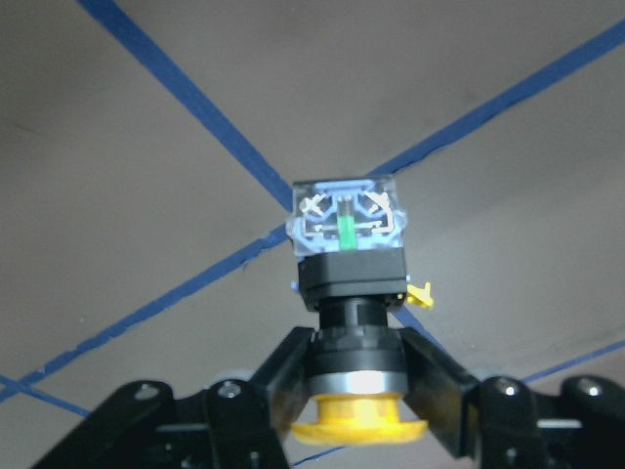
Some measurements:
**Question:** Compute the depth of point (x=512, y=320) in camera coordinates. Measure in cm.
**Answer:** 30.3 cm

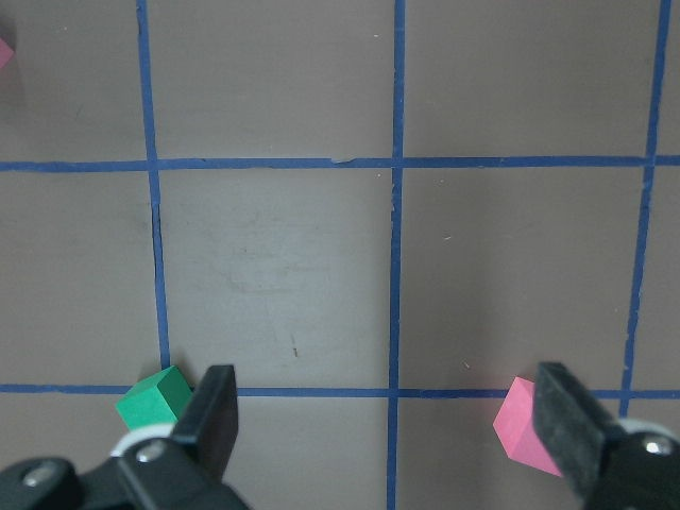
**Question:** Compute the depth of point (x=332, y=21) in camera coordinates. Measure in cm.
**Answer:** 45.6 cm

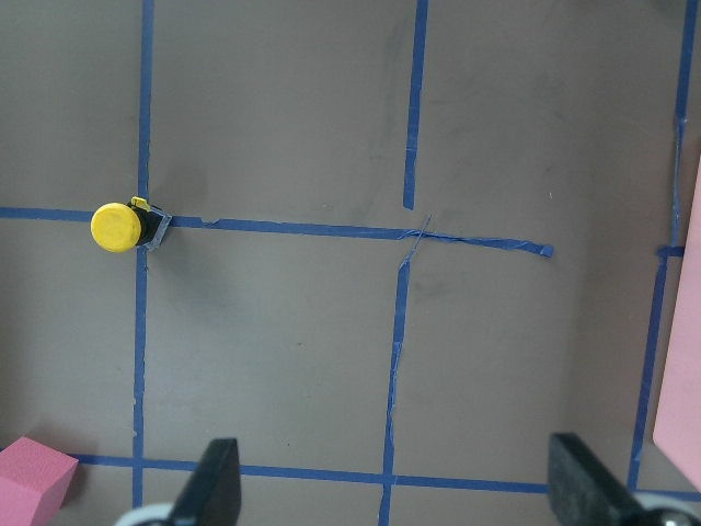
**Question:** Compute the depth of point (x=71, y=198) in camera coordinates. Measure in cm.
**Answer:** 46.7 cm

